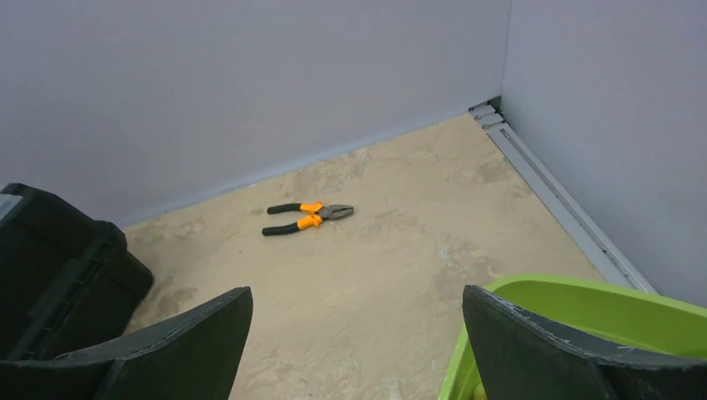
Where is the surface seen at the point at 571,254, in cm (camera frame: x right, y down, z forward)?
(25.8, 6.1, 43.8)

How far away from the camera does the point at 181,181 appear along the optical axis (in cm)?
63.2

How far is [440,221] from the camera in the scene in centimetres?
50.9

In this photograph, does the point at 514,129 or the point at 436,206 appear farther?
the point at 514,129

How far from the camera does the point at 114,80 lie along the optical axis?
0.490 metres

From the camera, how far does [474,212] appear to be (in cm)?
50.7

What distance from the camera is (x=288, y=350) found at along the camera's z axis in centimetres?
43.6

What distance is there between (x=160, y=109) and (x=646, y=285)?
2.233 ft

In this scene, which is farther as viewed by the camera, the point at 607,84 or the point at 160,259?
the point at 160,259

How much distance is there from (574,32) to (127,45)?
1.845 ft

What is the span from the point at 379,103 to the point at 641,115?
0.363m

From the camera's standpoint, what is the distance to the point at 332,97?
585 millimetres

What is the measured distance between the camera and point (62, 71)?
0.468 metres

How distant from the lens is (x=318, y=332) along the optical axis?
44.3 centimetres

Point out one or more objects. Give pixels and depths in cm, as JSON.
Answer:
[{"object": "lime-green bowl", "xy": [583, 292], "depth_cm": 33.6}]

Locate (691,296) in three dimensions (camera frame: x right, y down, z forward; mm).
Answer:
(356, 98, 384)

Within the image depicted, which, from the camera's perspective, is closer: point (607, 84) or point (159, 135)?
point (607, 84)

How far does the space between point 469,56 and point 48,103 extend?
62.5 centimetres
